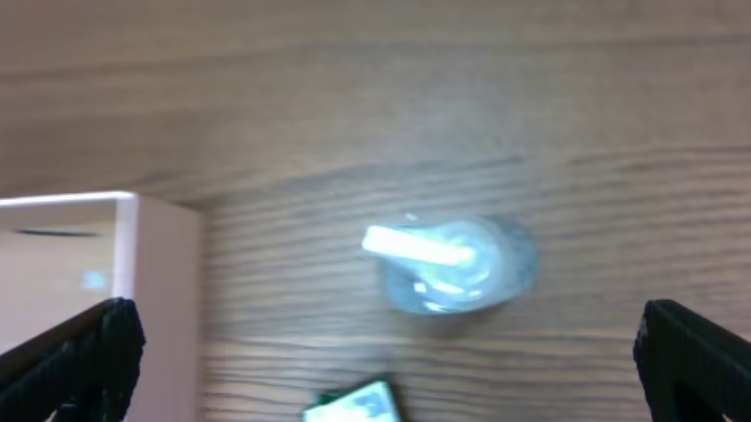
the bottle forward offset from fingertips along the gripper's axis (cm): 9.0
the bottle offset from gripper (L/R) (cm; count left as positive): -2.9
